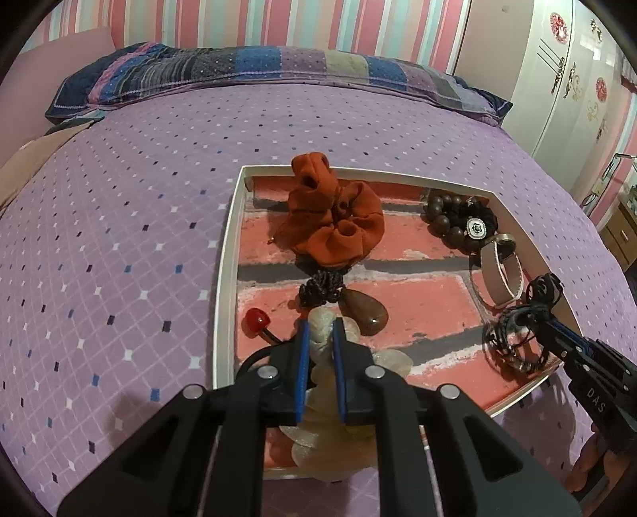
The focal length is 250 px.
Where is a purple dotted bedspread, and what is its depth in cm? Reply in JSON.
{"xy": [109, 243], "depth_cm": 17.9}
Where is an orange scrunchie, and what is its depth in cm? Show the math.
Pixel: (335, 225)
Edge pixels: (290, 192), (377, 243)
Size in pixels = √((377 - 290)² + (243 - 192)²) = 101 px
Actual size ≈ 7.8 cm
Distance from the camera = focal length × actual size / size in pixels = 250 × 7.8 / 101 = 19.3 cm
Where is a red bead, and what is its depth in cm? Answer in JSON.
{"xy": [257, 320], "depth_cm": 14.5}
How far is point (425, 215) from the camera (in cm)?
25.7
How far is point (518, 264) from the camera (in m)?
0.199
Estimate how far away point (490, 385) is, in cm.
13.7
